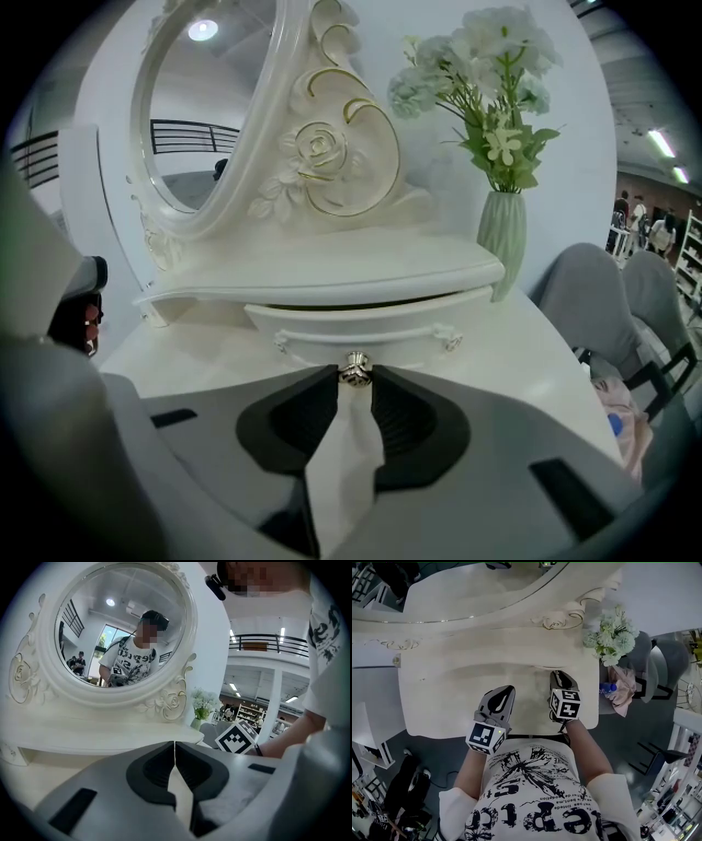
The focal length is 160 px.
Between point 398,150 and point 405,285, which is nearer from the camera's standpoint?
point 405,285

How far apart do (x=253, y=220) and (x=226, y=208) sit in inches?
1.87

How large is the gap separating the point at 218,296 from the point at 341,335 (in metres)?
0.12

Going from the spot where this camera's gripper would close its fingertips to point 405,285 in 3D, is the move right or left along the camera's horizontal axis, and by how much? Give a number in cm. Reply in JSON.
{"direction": "right", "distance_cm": 3.5}

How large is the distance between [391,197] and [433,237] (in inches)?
2.96

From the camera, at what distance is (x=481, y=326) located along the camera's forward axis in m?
0.15

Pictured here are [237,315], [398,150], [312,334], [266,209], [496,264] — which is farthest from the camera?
[237,315]

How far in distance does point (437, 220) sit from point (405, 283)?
0.14 meters

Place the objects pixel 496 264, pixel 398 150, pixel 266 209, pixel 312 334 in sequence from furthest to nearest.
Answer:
pixel 266 209 > pixel 398 150 > pixel 312 334 > pixel 496 264

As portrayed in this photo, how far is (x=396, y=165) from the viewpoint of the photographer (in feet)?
0.50

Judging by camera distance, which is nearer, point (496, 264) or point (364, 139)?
point (496, 264)

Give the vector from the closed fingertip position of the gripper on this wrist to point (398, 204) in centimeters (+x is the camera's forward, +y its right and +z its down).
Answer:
(6.9, 5.8, -14.1)

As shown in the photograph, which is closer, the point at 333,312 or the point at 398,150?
the point at 333,312

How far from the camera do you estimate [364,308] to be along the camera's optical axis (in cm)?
10.1

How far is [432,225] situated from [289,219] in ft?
0.61

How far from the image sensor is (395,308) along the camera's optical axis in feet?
0.32

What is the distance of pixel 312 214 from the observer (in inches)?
7.76

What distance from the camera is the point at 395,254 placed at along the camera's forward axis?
109 millimetres

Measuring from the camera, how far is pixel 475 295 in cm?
9.2

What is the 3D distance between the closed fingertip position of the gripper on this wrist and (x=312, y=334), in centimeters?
2.6

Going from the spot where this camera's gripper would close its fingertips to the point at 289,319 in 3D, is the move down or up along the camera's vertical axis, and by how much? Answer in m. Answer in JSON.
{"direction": "up", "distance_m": 0.027}

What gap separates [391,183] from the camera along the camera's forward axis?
0.16m

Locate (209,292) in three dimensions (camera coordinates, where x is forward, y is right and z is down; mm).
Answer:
(133, -141, 11)

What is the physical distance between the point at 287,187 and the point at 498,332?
297 mm

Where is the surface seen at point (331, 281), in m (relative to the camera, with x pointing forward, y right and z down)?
(0.092, -0.012, 0.000)

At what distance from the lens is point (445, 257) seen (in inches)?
3.73

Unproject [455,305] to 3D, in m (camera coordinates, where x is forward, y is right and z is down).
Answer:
(0.096, 0.065, 0.015)
